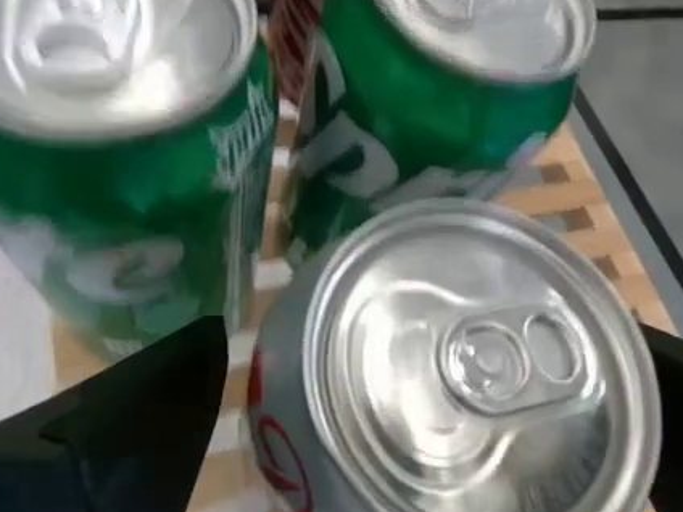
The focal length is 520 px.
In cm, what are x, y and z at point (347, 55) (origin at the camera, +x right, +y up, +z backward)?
(0.1, 4.3, -11.3)

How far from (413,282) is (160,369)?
40 mm

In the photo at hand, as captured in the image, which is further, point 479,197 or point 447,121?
point 479,197

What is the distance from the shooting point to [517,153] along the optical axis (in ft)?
0.392

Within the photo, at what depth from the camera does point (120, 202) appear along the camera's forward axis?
87 mm

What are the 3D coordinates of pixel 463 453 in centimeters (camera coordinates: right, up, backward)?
(1.7, -2.7, -7.2)

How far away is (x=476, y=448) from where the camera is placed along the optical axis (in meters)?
0.072

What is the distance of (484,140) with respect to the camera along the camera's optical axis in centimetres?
11.3

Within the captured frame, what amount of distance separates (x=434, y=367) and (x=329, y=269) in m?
0.021

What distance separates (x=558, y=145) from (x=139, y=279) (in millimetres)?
234

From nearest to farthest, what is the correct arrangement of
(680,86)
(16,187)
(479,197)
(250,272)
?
(16,187), (479,197), (250,272), (680,86)

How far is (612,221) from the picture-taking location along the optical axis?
254 mm

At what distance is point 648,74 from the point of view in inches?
75.18

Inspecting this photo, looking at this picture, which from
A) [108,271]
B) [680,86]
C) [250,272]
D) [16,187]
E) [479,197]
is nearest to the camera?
[16,187]

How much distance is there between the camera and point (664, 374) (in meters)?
0.082

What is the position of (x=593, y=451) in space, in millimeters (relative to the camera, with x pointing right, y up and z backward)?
(36, -28, -74)

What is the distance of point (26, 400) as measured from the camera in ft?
1.043

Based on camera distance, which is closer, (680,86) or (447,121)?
(447,121)

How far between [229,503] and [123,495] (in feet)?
0.366

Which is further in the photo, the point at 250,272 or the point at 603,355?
the point at 250,272

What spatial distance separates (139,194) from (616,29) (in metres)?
2.364

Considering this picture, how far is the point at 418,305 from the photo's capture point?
8.0 centimetres

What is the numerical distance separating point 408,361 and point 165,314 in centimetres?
7.5
